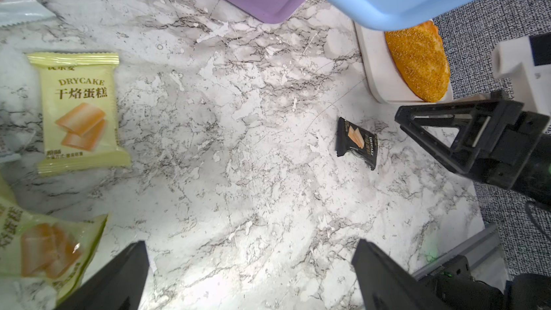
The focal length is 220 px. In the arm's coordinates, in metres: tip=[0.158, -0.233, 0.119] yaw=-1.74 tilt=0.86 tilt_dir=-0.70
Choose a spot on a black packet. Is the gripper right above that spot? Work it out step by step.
Black packet: pixel (356, 140)
Spot straight below the gripper: (182, 219)
Offset right in the image ≈ 0.228 m
Offset up in the image ≈ 0.080 m
Image right, in the arm's axes = (cos(yaw), sin(yaw)) = (cos(-1.74), sin(-1.74)) = (-0.168, -0.986)
Image up, in the arm's axes = (-sin(yaw), cos(yaw)) = (0.986, -0.168)
Move = offset right · image right + offset up · image up = 0.228 · (-0.168, -0.986) + 0.080 · (0.986, -0.168) = (0.041, -0.238) m
Target = tip + move = (0.158, -0.233) + (0.041, -0.238) = (0.199, -0.471) m
Length of the move = √(0.041² + (-0.238)²) = 0.242 m
Lined up (within 0.02 m)? 0.242 ≥ 0.02, so no
